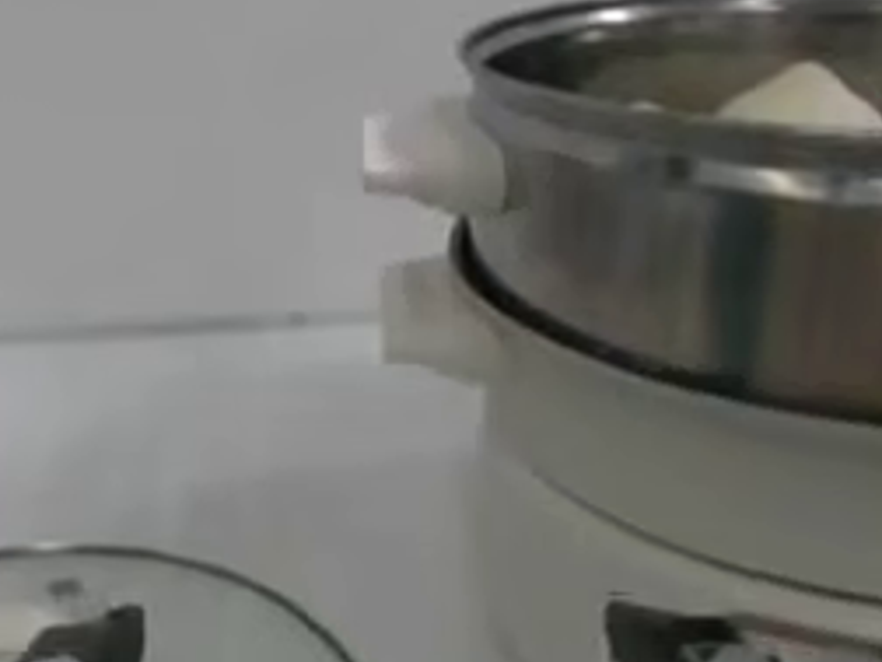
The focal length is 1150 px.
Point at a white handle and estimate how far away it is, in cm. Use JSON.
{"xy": [428, 152], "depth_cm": 36.6}
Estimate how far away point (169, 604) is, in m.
0.471
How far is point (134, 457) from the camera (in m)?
0.592
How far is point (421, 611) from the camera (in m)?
0.467
